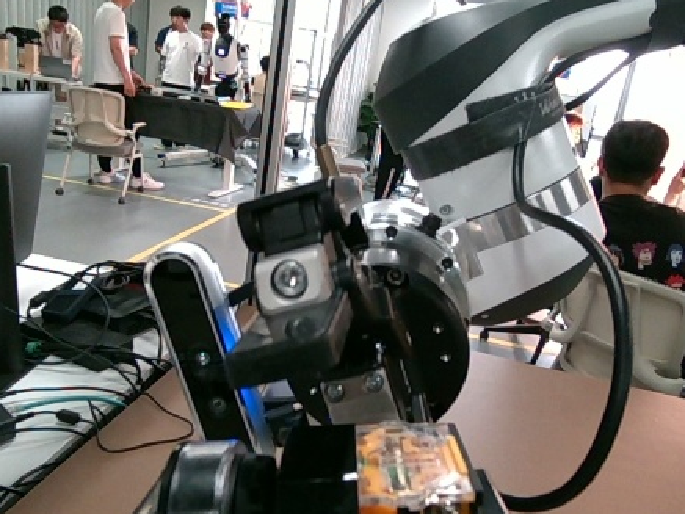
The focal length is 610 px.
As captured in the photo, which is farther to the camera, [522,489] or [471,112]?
[522,489]

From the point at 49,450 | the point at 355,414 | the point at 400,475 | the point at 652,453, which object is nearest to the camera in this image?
the point at 400,475

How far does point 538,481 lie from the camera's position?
90.6 cm

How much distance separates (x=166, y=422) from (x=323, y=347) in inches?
31.58

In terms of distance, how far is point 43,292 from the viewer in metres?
1.206

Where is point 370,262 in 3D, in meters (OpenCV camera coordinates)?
(0.012, 0.002, 0.260)

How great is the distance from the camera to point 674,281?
6.899 ft

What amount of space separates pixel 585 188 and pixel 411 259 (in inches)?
5.96

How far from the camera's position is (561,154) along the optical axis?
0.355 m

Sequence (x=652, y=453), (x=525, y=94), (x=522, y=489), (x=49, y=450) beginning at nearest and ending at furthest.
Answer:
(x=525, y=94) → (x=49, y=450) → (x=522, y=489) → (x=652, y=453)

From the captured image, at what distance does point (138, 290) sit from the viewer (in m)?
1.200

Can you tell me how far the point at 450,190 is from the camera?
0.361 metres

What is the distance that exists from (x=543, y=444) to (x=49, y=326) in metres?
0.875

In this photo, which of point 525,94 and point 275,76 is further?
point 275,76

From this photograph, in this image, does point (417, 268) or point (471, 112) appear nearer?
point (417, 268)

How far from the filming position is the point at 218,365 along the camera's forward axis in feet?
0.779

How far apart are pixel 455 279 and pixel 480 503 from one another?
17.6cm

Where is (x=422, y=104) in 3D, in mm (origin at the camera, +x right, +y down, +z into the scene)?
(47, -89, 354)

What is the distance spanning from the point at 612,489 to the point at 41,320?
0.987 meters

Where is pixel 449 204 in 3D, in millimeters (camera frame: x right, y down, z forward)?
(64, -31, 363)

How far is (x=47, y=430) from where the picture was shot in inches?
33.03

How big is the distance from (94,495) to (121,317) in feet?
1.374

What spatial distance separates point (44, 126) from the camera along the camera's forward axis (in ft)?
3.594
